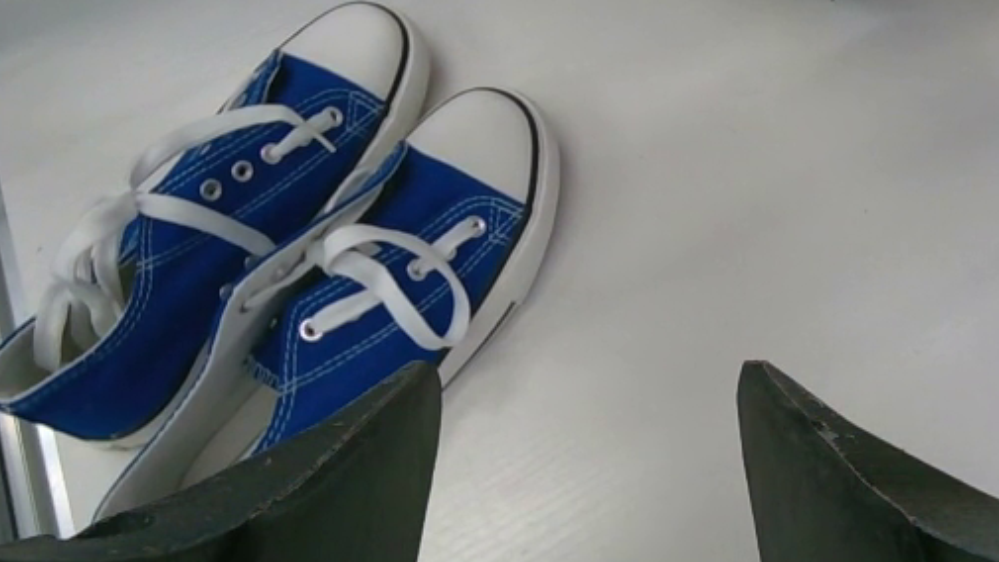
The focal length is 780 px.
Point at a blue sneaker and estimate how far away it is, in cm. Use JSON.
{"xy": [147, 264], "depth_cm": 31.2}
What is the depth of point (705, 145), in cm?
39.6
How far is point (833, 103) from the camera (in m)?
0.401
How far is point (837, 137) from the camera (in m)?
0.393
